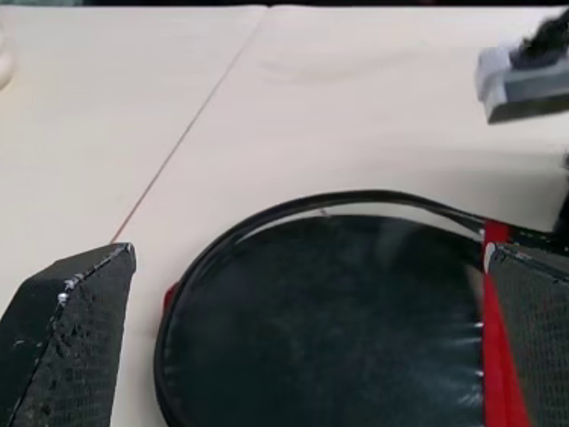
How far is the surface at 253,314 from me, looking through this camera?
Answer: about 11.8 inches
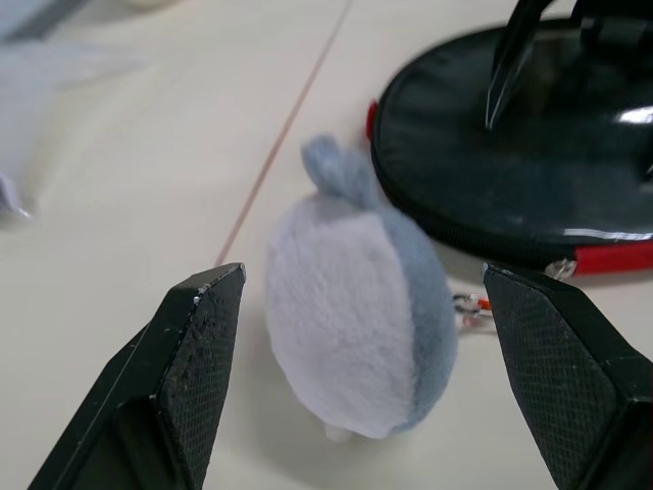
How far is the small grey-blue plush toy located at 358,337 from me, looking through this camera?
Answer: about 4.5 inches
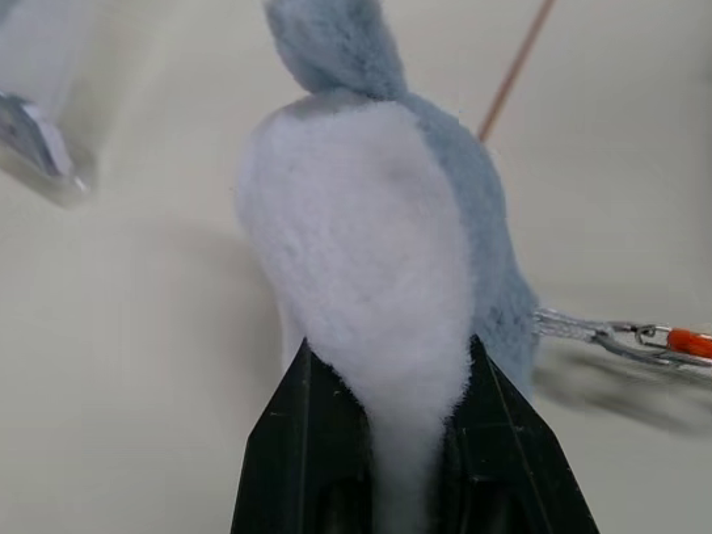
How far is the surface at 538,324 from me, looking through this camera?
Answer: about 4.6 inches
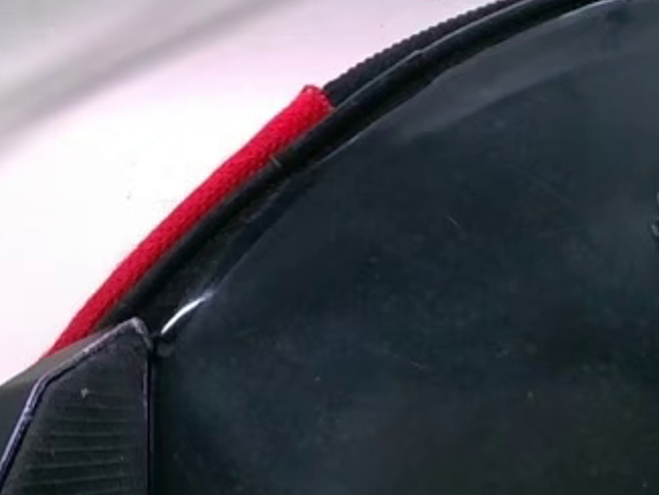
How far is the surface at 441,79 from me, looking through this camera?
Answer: about 4.6 inches
